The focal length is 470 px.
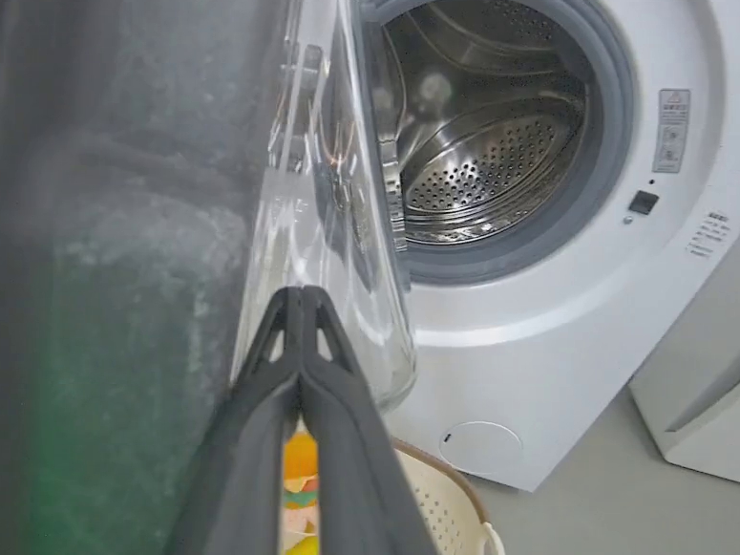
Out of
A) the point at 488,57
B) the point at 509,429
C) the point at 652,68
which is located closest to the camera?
the point at 652,68

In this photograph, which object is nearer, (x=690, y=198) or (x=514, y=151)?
(x=690, y=198)

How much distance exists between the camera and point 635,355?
1.912 feet

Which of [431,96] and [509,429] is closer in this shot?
[509,429]

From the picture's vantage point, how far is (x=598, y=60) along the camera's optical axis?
0.443 m

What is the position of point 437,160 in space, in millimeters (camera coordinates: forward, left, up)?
(869, -119, 214)

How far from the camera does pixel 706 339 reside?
88.8cm

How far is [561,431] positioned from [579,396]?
6.5 centimetres

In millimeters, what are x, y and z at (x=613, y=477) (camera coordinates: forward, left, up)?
(849, -414, -343)

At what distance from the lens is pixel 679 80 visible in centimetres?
44.9

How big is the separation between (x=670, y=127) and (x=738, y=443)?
668 mm

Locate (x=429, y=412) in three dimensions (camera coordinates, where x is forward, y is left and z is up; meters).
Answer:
(0.662, -0.078, -0.187)

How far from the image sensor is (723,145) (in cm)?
45.9

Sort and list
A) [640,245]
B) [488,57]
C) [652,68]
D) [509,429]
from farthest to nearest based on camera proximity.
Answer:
[488,57]
[509,429]
[640,245]
[652,68]

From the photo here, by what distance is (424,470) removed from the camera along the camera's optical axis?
0.564 metres

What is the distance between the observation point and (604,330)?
57.0cm

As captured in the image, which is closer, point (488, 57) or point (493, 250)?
point (493, 250)

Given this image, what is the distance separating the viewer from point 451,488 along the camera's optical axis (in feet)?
1.819

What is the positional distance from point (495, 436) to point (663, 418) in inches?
18.12

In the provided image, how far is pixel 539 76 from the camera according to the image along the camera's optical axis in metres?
0.772

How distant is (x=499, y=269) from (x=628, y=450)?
23.03 inches

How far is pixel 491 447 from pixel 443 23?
2.069 ft

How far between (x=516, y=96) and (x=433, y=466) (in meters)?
0.604
